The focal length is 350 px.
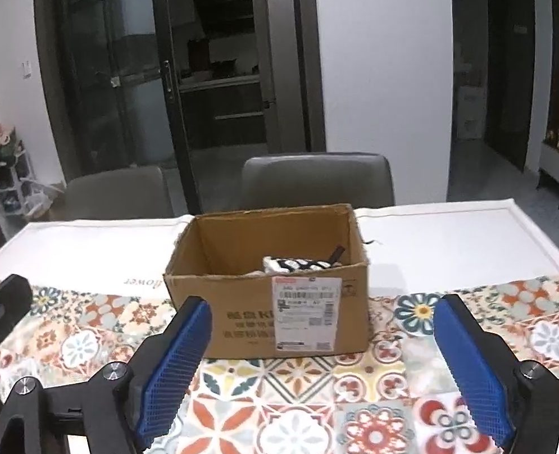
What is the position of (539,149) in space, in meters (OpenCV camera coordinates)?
(2.018, -0.585, 2.100)

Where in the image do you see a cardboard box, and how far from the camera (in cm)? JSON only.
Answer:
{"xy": [272, 302], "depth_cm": 38.6}

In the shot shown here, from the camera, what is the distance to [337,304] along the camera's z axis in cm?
38.2

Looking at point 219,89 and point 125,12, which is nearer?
point 125,12

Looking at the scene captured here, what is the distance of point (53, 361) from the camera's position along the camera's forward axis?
18.03 inches

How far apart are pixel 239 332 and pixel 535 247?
56.7 centimetres

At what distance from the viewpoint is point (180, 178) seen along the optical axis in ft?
6.023

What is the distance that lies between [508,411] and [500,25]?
3.614 meters

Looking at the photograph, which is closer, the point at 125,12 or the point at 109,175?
the point at 109,175

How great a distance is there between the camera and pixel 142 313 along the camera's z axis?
55.6 centimetres

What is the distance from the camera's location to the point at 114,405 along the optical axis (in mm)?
69

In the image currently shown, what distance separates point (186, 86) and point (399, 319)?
347.3cm

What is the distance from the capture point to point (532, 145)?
86.76 inches

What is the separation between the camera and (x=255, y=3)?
4.808 ft

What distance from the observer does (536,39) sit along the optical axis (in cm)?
181.7

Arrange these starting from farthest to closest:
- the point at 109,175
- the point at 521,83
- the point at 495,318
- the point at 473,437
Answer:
the point at 521,83
the point at 109,175
the point at 495,318
the point at 473,437

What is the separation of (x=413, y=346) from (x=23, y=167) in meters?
2.284

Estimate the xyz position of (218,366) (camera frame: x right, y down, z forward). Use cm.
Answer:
(-8.7, 19.1, 44.6)
